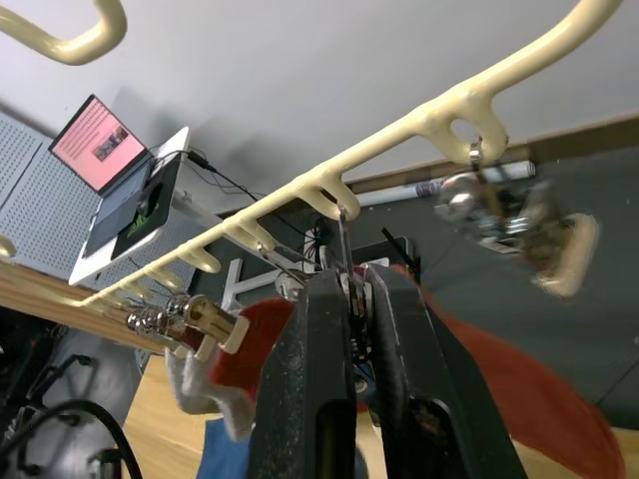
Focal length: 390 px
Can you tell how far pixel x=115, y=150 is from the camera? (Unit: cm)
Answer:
124.1 cm
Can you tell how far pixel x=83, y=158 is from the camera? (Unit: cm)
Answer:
129.9 cm
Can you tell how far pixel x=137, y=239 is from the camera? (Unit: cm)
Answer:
102.7 cm
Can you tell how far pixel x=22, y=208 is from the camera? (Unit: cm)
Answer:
139.5 cm
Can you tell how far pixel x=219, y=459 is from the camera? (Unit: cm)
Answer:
43.9 cm
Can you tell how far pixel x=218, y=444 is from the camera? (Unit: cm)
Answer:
44.7 cm
